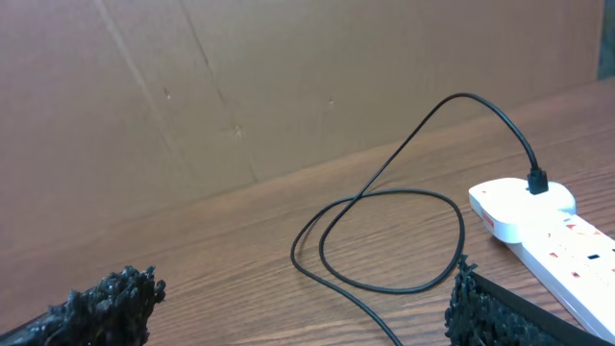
- Quick one: lateral offset from the jaws to the power strip at column 562, row 248? Report lengths in millimeters. Positive means right.
= +214
- Compute the depth of the power strip at column 562, row 248 in camera coordinates. Report lengths in millimeters.
= 258
